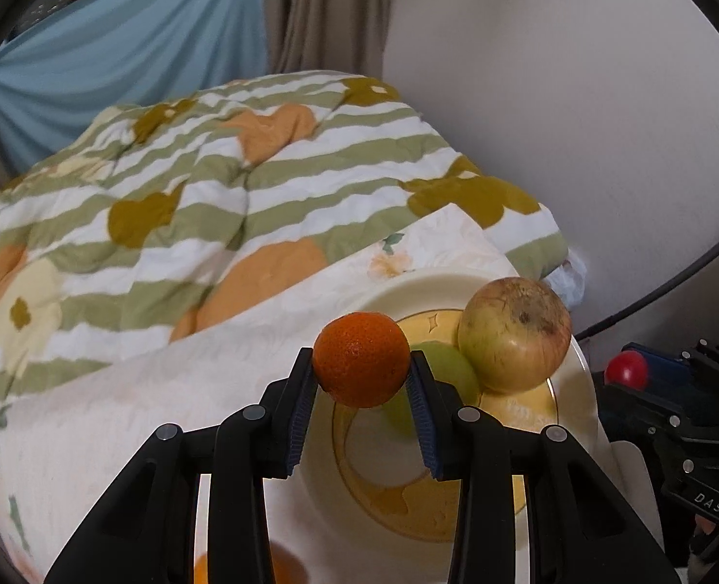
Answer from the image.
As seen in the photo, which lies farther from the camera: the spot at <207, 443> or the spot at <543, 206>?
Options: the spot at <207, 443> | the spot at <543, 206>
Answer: the spot at <543, 206>
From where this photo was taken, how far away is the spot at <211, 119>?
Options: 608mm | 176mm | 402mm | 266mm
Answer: 608mm
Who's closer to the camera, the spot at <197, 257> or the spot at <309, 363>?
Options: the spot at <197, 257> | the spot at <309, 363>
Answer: the spot at <309, 363>
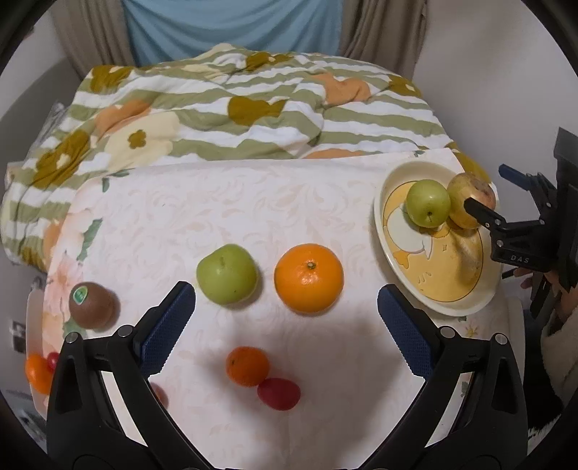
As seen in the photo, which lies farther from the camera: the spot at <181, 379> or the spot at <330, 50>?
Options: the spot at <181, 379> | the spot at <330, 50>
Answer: the spot at <330, 50>
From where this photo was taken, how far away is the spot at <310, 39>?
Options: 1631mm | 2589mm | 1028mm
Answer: 1028mm
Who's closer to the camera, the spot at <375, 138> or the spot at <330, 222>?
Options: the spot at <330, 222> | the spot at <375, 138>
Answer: the spot at <330, 222>
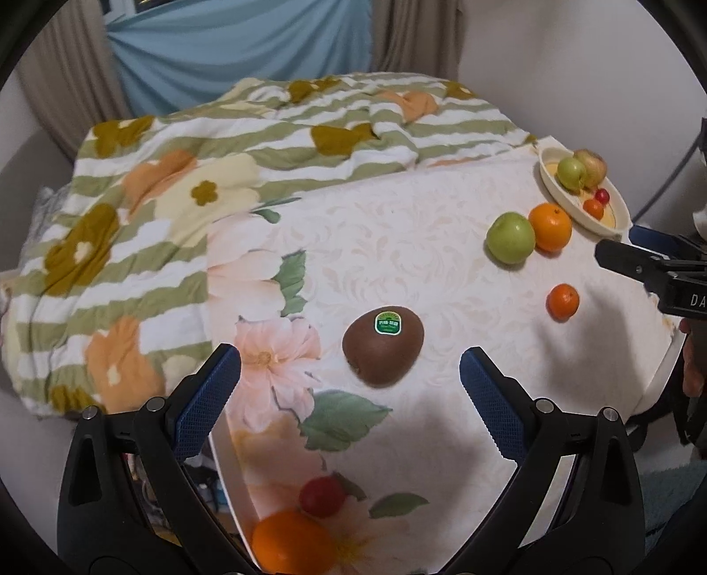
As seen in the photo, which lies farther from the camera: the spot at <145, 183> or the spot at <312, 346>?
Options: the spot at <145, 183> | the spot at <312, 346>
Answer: the spot at <145, 183>
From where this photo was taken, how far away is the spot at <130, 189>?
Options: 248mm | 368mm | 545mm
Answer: 545mm
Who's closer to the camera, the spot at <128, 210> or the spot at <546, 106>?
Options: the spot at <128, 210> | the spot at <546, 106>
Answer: the spot at <128, 210>
